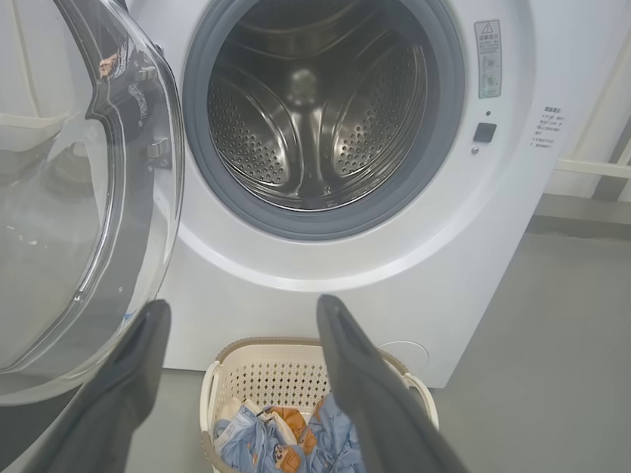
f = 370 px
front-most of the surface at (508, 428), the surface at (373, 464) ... the surface at (373, 464)
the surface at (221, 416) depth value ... 0.475 m
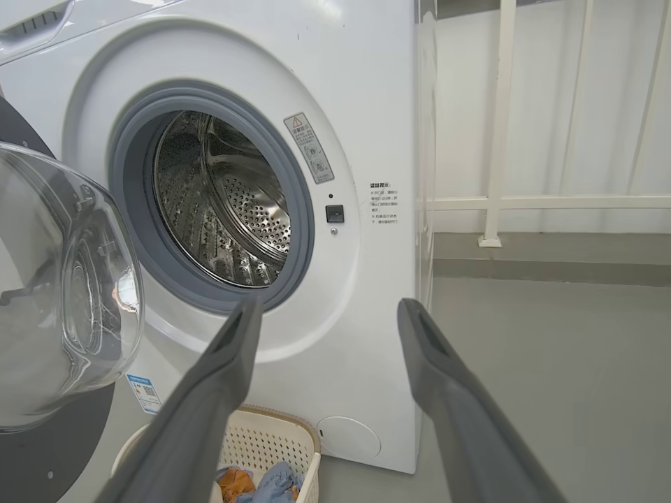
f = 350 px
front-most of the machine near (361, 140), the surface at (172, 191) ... the machine near (361, 140)
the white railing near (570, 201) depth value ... 1.096 m
